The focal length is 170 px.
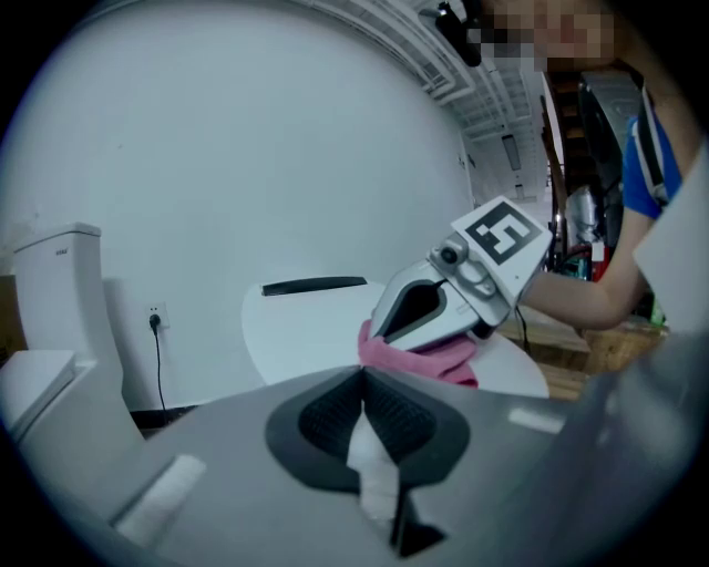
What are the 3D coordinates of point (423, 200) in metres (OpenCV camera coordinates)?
(0.472, -0.587, 1.106)

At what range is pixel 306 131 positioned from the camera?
57.8cm

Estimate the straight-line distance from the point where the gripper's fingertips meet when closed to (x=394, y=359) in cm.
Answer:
3.3

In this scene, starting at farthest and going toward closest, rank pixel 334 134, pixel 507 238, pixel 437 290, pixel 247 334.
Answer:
pixel 334 134, pixel 247 334, pixel 437 290, pixel 507 238

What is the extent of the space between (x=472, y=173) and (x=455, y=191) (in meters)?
0.93

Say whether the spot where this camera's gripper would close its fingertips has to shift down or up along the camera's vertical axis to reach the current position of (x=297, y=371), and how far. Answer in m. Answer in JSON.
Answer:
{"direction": "down", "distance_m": 0.037}

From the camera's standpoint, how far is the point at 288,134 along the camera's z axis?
1.762 feet

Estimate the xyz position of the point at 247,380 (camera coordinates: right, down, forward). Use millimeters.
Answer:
(-430, 384, 518)

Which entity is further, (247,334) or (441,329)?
(247,334)

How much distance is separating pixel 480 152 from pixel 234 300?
4.09 meters

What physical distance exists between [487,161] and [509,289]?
13.804 ft

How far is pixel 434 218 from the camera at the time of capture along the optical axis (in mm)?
1204

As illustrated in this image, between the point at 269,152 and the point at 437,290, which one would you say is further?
the point at 269,152

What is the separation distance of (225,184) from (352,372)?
2.280 feet

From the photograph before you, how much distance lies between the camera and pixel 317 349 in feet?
0.62

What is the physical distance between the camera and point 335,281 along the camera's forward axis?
0.47 m

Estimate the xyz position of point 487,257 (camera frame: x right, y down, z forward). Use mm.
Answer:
(108, -20, 119)

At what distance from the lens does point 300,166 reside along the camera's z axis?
0.59 metres

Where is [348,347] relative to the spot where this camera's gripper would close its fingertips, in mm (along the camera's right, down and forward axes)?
(-21, 29, 88)

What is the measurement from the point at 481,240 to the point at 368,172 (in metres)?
0.86

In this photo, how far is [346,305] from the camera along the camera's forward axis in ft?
1.10

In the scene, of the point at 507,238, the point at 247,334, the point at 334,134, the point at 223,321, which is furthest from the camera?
the point at 334,134

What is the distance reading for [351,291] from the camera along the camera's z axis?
42.7 centimetres

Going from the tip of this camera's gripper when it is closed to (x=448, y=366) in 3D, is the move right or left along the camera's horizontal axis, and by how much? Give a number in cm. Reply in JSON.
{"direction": "right", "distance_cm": 6.7}

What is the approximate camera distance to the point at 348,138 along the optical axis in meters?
0.71

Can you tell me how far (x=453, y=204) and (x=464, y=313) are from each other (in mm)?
1716

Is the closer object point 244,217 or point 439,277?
point 439,277
